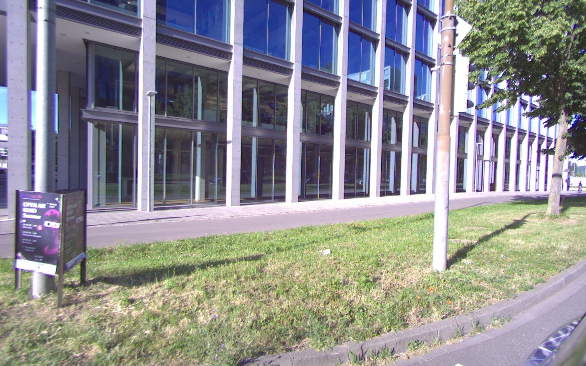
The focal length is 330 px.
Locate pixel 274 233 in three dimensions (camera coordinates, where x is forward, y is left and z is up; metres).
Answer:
(9.40, 0.54, -1.37)

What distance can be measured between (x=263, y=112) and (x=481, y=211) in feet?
42.9

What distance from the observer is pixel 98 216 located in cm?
1125

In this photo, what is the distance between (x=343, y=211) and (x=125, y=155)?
10.8 metres

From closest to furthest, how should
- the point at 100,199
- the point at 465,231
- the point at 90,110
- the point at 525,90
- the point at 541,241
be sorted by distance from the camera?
the point at 541,241
the point at 465,231
the point at 90,110
the point at 525,90
the point at 100,199

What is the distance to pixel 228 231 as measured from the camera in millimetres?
9401

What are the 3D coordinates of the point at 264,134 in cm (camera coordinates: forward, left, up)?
(1906, 162, 267)

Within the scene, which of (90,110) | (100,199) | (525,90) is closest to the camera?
(90,110)

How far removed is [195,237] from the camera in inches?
327

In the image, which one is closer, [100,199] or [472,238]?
[472,238]

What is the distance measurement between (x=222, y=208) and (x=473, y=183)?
27283 millimetres

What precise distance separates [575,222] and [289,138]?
1230 centimetres

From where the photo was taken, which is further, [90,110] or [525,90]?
[525,90]

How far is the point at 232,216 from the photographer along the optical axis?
1227cm

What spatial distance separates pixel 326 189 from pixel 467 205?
1421 centimetres

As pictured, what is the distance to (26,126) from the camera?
10.8 meters

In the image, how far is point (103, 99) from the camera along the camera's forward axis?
45.7 feet

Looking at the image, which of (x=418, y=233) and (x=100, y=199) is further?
(x=100, y=199)

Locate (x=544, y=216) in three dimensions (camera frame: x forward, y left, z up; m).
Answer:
(12.00, -8.80, -1.12)

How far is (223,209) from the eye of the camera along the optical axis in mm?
14113

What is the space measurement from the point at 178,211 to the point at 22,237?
942 centimetres

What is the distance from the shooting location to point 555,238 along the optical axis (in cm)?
765

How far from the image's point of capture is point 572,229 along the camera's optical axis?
894cm
